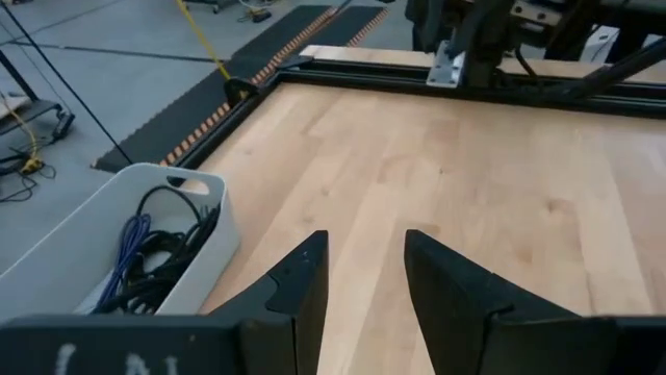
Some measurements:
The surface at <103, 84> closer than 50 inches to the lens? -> no
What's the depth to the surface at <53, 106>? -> 95.6 inches
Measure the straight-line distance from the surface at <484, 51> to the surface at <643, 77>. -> 10.5 inches
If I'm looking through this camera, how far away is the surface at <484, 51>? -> 20.3 inches
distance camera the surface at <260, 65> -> 110.6 inches
